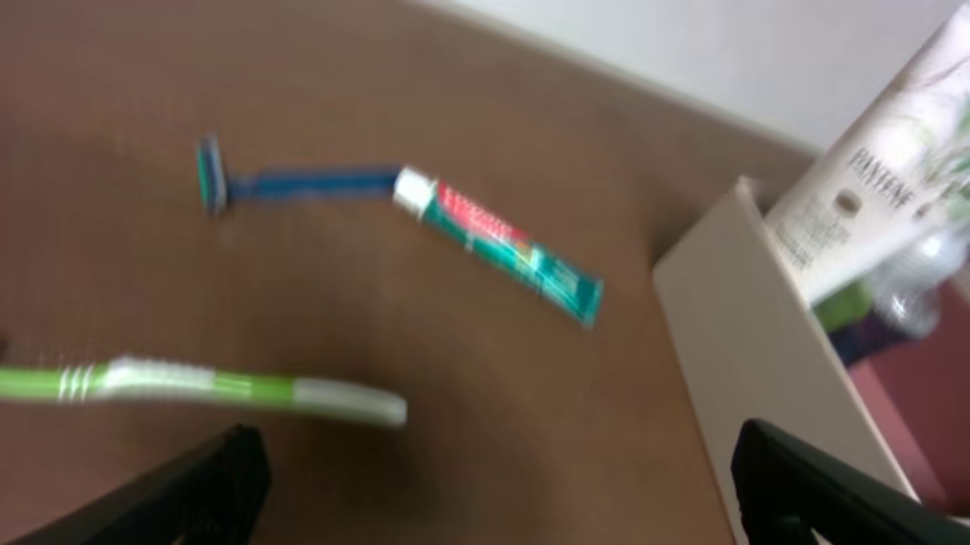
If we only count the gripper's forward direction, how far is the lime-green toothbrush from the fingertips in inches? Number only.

3.5

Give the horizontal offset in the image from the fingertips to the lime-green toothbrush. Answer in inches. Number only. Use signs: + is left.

+5.7

